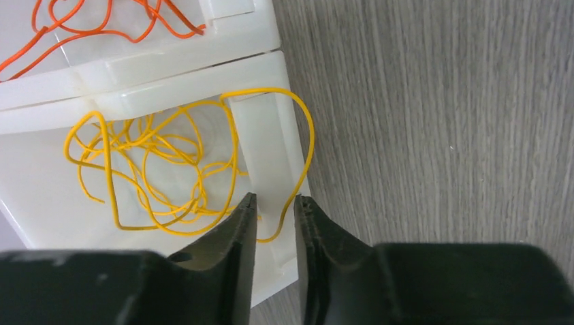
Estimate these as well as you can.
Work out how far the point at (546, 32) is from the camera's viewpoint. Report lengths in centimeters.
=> Depth: 11.3 centimeters.
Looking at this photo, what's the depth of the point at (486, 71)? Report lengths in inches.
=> I'd estimate 4.9 inches.
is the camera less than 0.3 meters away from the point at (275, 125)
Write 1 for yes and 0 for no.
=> 1
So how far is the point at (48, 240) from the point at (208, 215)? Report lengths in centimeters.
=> Estimated: 10.8 centimeters.
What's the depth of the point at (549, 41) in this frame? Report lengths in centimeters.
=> It's 11.4 centimeters away.
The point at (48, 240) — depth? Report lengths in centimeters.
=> 19.7 centimeters.
